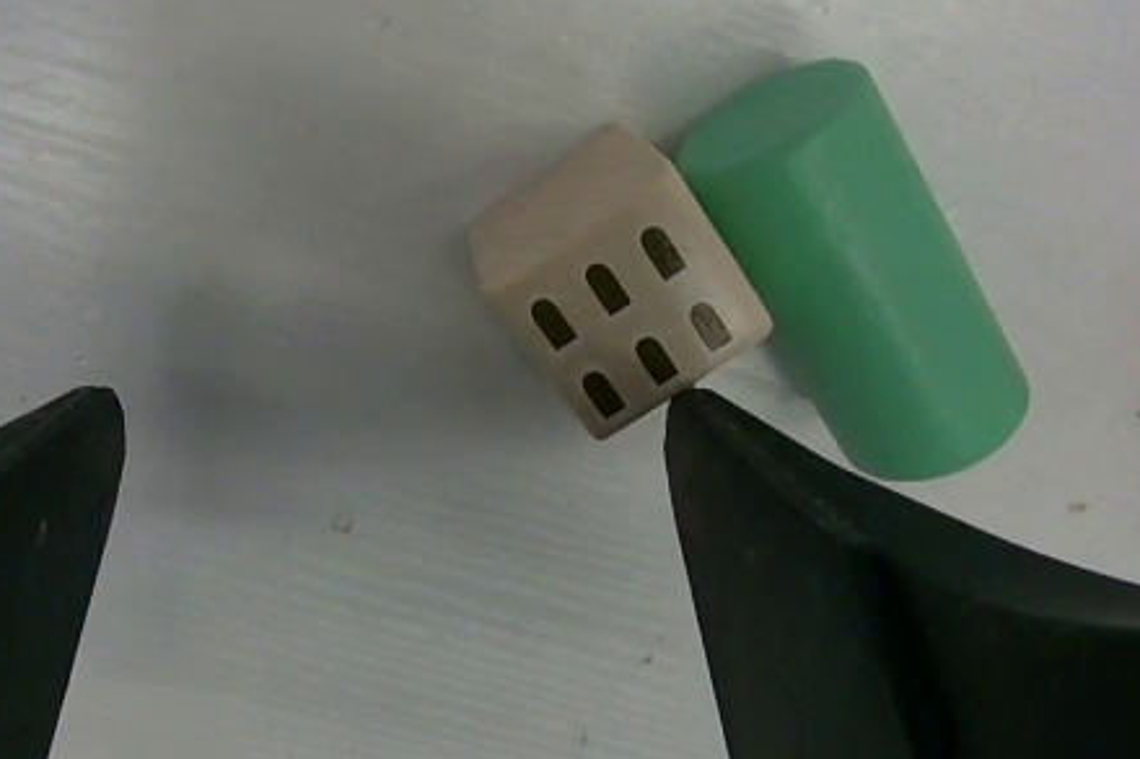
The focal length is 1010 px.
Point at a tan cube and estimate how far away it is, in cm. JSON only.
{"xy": [604, 260], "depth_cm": 13.3}
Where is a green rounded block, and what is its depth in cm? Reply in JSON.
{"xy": [804, 174], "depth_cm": 13.0}
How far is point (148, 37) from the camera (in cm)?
14.5
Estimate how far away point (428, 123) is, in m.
0.151
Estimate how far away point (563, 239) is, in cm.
13.3
